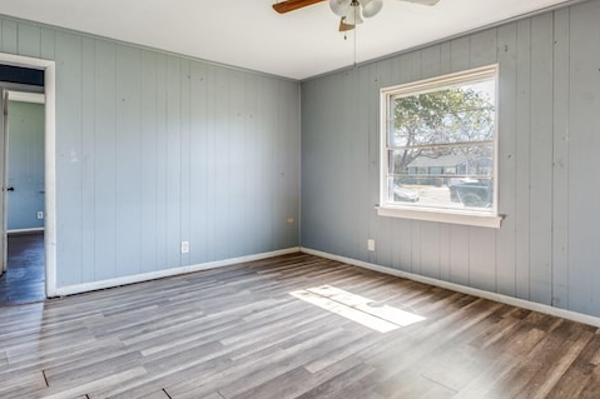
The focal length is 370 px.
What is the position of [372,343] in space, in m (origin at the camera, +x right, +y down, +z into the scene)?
(0.50, 0.97, 2.58)

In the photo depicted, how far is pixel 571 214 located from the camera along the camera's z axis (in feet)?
9.47

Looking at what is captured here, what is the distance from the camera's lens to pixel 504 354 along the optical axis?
2398 mm

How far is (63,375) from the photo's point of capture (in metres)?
2.19

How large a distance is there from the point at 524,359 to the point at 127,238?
11.7 feet

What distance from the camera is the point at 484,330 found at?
274cm

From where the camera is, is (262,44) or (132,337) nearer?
(132,337)

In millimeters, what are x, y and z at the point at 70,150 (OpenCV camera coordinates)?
(-2155, -468, 3499)

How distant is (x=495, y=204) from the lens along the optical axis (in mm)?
3340

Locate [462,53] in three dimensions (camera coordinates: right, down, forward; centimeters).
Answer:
(155, -140, 344)

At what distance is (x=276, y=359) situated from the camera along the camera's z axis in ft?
7.79

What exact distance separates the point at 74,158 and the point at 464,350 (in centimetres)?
364

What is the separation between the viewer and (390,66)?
13.4ft

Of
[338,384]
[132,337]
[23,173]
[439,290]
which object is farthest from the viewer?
[23,173]

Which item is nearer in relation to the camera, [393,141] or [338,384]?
[338,384]

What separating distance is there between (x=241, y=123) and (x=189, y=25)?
157cm

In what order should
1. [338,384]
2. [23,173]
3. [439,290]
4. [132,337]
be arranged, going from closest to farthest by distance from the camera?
[338,384], [132,337], [439,290], [23,173]

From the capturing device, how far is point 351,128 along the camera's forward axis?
4576 mm

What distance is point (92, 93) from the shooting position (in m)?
3.58

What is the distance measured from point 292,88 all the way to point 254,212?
1848mm

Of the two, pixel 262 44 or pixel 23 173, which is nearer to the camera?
pixel 262 44

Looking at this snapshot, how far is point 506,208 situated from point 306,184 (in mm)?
2688

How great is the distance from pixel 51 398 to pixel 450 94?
12.6 feet
